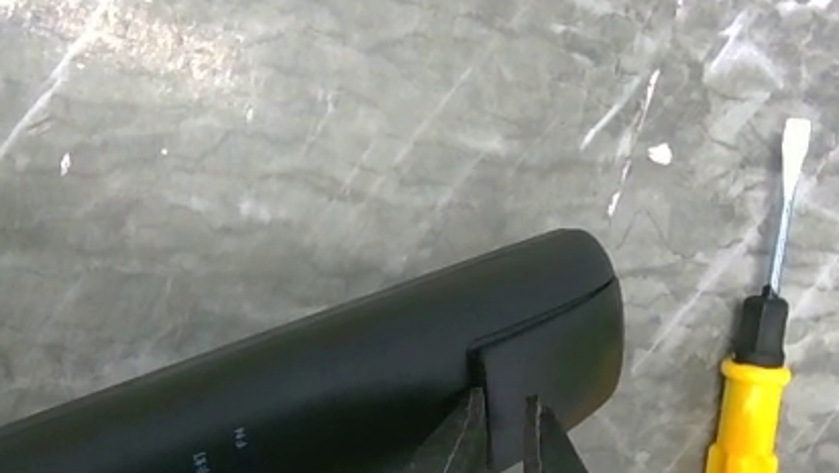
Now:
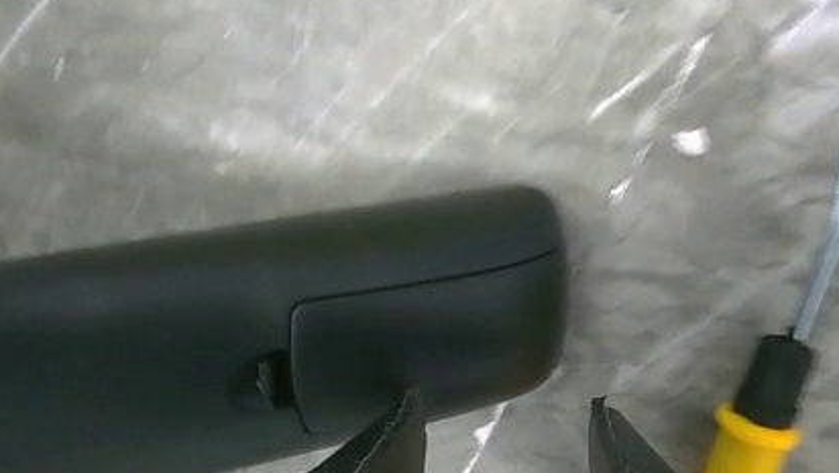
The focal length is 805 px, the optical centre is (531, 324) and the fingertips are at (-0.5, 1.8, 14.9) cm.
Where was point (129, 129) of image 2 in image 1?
[151, 217]
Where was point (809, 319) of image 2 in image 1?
[776, 278]
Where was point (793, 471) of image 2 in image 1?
[783, 405]
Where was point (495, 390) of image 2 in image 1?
[598, 398]
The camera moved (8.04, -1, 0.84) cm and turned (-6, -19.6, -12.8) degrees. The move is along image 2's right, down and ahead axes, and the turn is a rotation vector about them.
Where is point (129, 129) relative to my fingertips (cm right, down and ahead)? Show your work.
In image 1: (151, 217)
Lens distortion: small
Corrected for the turn = (151, 217) rotated by (6, 19.6, 12.8) degrees = (483, 96)
Shift in x = 483 - 129 = 354 px
Pixels from centre = 483 - 531 = -48 px
Depth = (focal length * move right - pixels from centre * move ahead) / shift = (805 * 8.04 - (-48) * 0.84) / 354 = (6472.2 - (-40.32)) / 354 = 6512.52 / 354 = 18.4 cm
Right of the camera = (x - centre x) * depth / focal length = (129 - 531) * 18.4 / 805 = -9.2 cm
Down from the camera = (y - centre y) * depth / focal length = (129 - 324) * 18.4 / 805 = -4.5 cm
From the fingertips = (right, down, depth) - fingertips = (-9.2, -4.5, 18.4) - (-0.5, 1.8, 14.9) = (-8.7, -6.3, 3.5) cm
Between the fingers? no
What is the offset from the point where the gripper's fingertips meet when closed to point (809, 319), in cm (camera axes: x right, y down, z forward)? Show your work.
In image 1: (776, 278)
Lens distortion: small
Corrected for the turn = (776, 278) rotated by (6, 19.6, 12.8) degrees = (1145, 277)
Shift in x = 1145 - 809 = 336 px
Pixels from centre = 1145 - 531 = 614 px
Depth = (focal length * move right - pixels from centre * move ahead) / shift = (805 * 8.04 - 614 * 0.84) / 336 = (6472.2 - 515.76) / 336 = 5956.44 / 336 = 17.7 cm
Right of the camera = (x - centre x) * depth / focal length = (809 - 531) * 17.7 / 805 = 6.1 cm
Down from the camera = (y - centre y) * depth / focal length = (319 - 324) * 17.7 / 805 = -0.1 cm
From the fingertips = (right, down, depth) - fingertips = (6.1, -0.1, 17.7) - (-0.5, 1.8, 14.9) = (6.6, -1.9, 2.8) cm
Between the fingers? no
